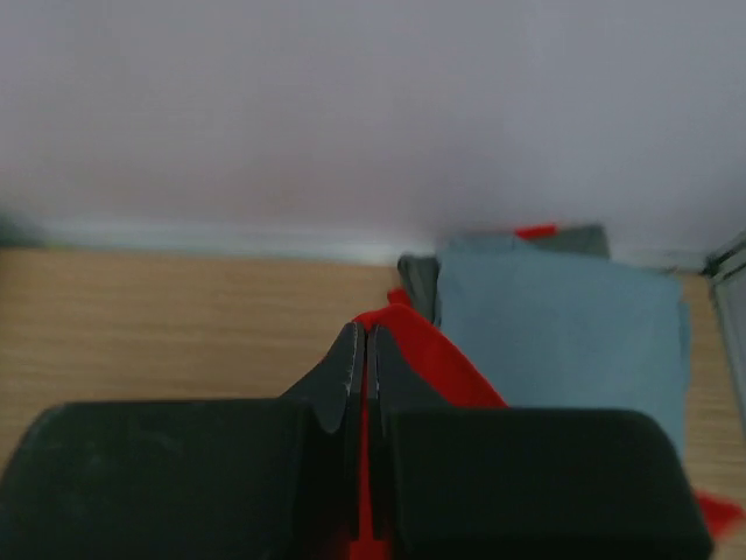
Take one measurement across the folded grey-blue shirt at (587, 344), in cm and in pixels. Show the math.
True size ~ 25.8 cm
Edge pixels: (438, 306), (689, 371)
Size in the image = sqrt((689 - 438)**2 + (371 - 306)**2) = 259 px
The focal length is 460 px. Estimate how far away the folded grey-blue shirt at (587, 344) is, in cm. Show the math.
Depth = focal length * true size / size in the image = 460 * 25.8 / 259 = 45.8 cm
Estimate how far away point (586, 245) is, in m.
0.494
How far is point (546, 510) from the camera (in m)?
0.030
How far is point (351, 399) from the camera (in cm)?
8.4
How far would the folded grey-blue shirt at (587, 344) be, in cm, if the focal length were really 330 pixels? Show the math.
Depth = focal length * true size / size in the image = 330 * 25.8 / 259 = 32.9 cm
